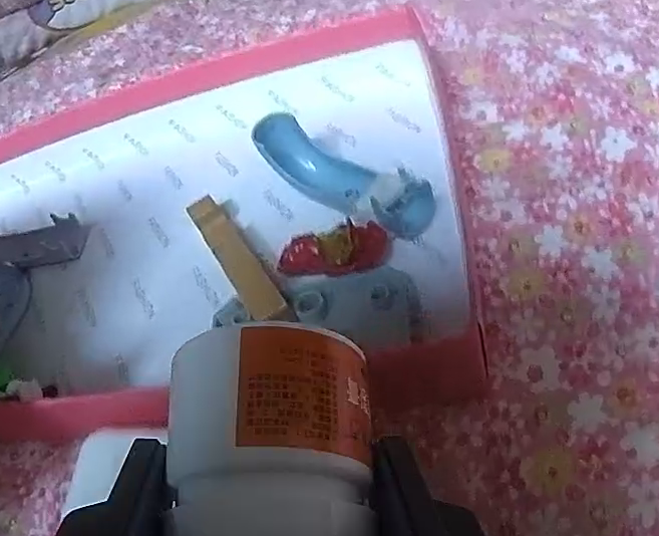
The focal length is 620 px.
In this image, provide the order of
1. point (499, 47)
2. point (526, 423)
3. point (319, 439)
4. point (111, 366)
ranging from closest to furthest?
point (319, 439) → point (526, 423) → point (111, 366) → point (499, 47)

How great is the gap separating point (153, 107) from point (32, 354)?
0.460ft

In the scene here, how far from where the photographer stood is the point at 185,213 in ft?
0.850

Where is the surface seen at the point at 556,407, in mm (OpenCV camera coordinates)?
(62, 37, 158)

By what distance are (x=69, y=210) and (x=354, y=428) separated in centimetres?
23.4

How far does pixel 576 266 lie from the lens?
0.185 m

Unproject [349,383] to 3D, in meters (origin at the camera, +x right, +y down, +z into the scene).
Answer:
(0.004, 0.021, 0.113)

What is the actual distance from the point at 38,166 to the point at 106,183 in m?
0.060

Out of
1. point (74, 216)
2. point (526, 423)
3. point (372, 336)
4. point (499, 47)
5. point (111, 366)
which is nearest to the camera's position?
point (526, 423)

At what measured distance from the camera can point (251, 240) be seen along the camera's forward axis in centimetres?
23.5

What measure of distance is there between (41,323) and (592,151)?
0.755 feet

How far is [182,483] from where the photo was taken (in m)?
0.101

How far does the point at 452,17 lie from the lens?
0.983ft

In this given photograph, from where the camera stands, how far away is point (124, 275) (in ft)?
0.803

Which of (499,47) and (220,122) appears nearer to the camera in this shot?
(499,47)

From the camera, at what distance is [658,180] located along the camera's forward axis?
18.7 cm

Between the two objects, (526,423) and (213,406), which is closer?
(213,406)

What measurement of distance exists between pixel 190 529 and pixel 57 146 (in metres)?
0.278

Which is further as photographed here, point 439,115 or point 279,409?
point 439,115

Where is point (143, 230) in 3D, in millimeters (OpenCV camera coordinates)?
(-81, -17, 261)

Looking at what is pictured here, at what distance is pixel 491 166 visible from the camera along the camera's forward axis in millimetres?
229

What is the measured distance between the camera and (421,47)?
0.261 m

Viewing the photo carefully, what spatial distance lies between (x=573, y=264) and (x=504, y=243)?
0.026 meters
